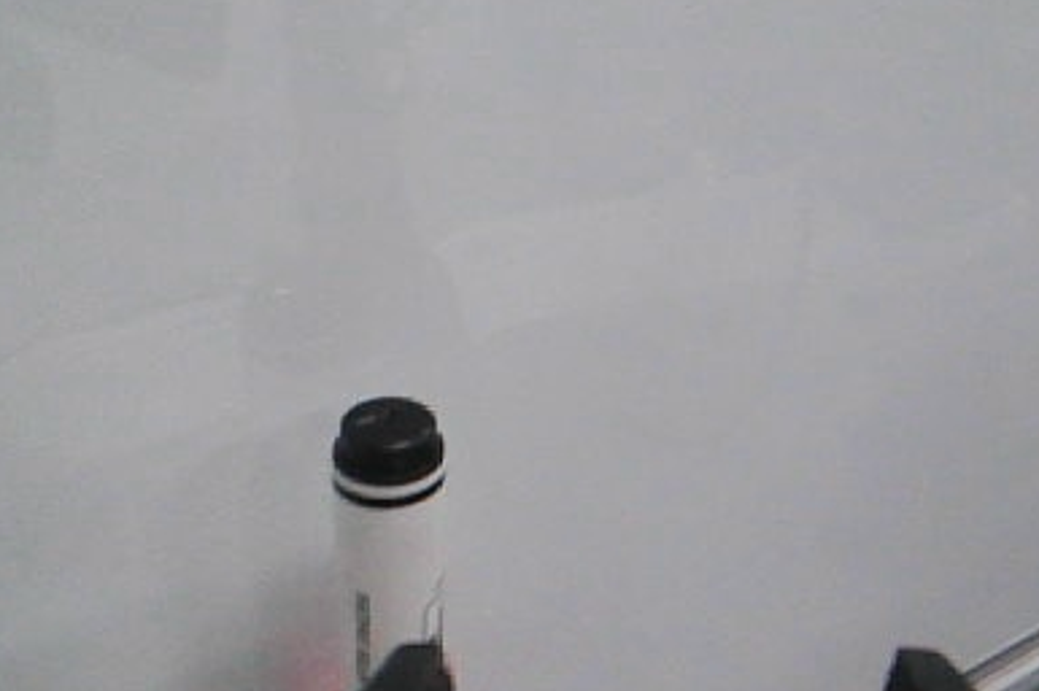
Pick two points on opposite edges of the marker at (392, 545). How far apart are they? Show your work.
True size ≈ 1.4 cm
Endpoints: (337, 549), (440, 543)
Size in pixels = √((440 − 337)² + (549 − 543)²) = 103 px
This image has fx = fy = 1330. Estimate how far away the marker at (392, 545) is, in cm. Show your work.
Depth = focal length × true size ÷ size in pixels = 1330 × 1.4 ÷ 103 = 18.1 cm
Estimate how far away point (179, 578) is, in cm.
19.1
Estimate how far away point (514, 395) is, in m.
0.209
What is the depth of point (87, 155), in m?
0.158
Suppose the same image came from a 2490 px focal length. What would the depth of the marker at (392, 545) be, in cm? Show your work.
Depth = focal length × true size ÷ size in pixels = 2490 × 1.4 ÷ 103 = 33.8 cm
